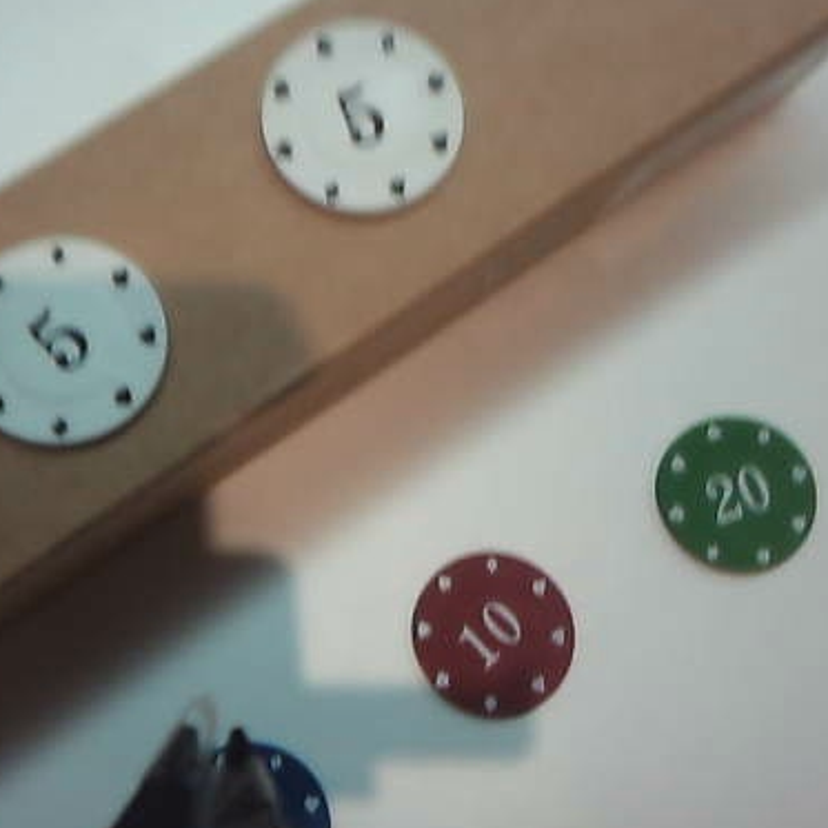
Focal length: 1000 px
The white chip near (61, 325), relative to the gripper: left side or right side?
For alignment with the white chip near (61, 325), the direction of travel is left.
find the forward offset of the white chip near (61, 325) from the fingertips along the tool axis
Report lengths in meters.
Depth-wise, along the approach, the white chip near (61, 325) lies in front of the fingers by 0.098m.
